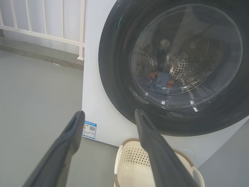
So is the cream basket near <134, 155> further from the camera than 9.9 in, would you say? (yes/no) Yes.
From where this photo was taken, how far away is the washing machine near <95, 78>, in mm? Roughly 435 mm.
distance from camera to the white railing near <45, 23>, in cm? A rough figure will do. Roughly 99 cm.
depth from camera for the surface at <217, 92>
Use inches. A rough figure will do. Roughly 16 in.
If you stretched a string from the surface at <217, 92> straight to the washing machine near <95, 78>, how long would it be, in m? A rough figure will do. Roughly 0.38 m.
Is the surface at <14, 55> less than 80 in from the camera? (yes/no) Yes.
